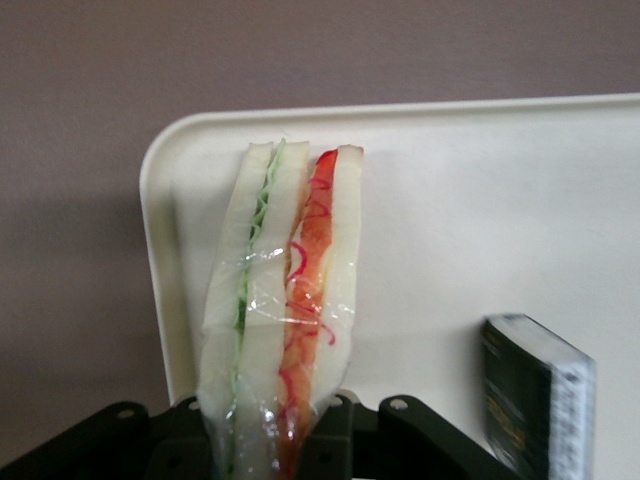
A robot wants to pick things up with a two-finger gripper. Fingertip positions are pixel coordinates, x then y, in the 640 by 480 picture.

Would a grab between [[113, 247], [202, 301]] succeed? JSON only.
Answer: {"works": false, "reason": "slips"}

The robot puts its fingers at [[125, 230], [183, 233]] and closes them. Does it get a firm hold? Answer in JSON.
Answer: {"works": true}

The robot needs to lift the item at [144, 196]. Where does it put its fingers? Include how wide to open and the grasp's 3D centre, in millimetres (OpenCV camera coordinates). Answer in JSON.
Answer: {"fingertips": [[131, 267], [183, 264]], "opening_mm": 26, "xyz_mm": [-84, 11, 196]}

